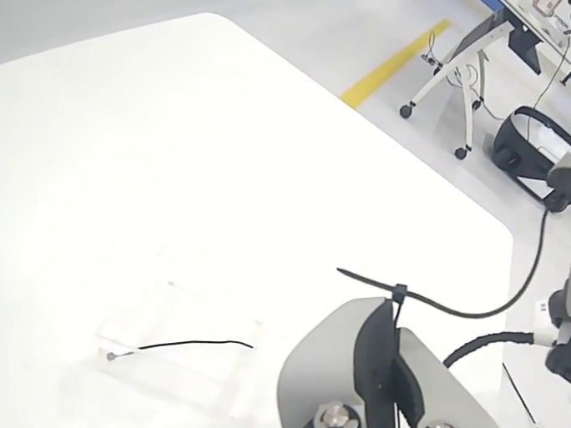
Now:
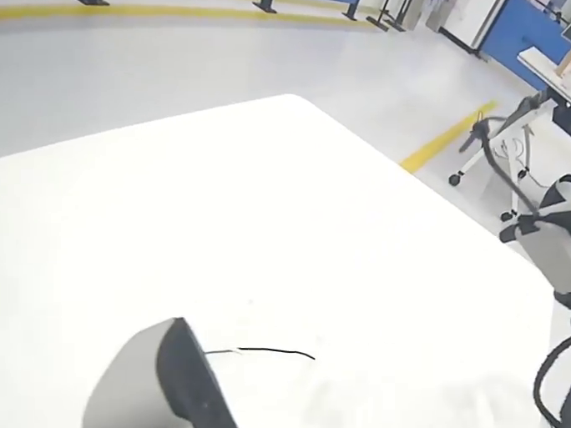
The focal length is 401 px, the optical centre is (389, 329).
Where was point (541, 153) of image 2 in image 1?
[496, 82]
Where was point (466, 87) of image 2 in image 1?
[415, 3]
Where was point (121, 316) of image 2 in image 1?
[4, 319]
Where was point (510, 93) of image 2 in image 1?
[463, 11]
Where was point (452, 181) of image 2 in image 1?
[402, 113]
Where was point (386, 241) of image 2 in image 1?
[330, 197]
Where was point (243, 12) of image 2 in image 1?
out of view
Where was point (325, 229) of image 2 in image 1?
[259, 186]
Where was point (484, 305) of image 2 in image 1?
[439, 265]
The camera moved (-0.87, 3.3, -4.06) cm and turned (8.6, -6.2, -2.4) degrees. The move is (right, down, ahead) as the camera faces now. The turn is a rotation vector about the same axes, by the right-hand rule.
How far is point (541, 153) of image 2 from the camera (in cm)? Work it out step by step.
Same point in image 1: (496, 82)
Lens distortion: too large to triangulate
Depth by eye ~ 345.7 cm
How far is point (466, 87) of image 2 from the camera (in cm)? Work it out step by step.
Same point in image 1: (415, 3)
Lens distortion: too large to triangulate
Depth by eye ~ 406.1 cm
